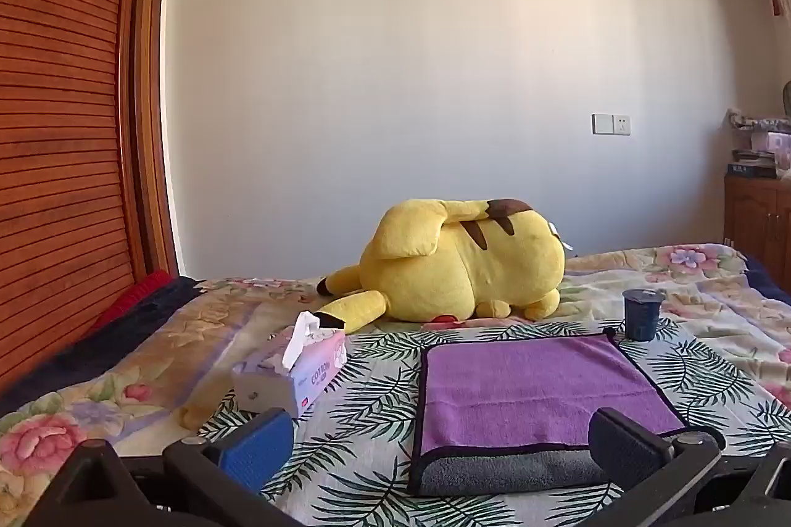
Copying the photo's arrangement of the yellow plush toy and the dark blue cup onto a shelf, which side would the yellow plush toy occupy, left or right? Left.
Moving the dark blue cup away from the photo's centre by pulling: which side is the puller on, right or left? Right.
